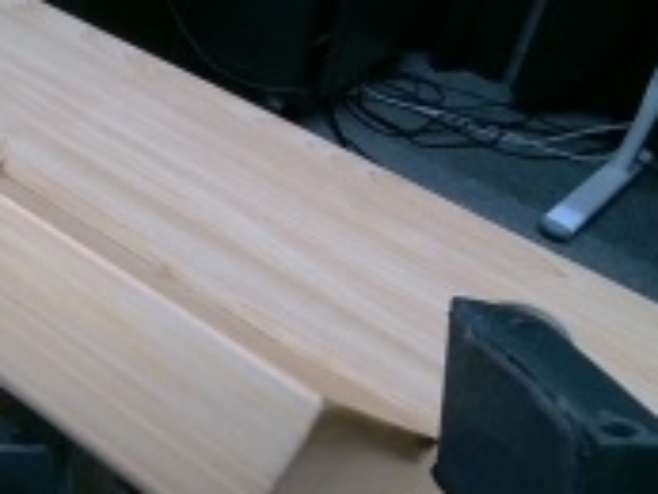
additional distance point x=313, y=17 beyond point x=146, y=58 = 122cm
additional distance point x=462, y=169 beyond point x=306, y=191 = 157cm
additional distance point x=454, y=275 beyond point x=222, y=469 = 42cm
point x=313, y=17 to point x=146, y=58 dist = 127cm
true distance point x=306, y=191 to point x=222, y=469 = 46cm
measured distance point x=454, y=275 to point x=644, y=119 = 171cm
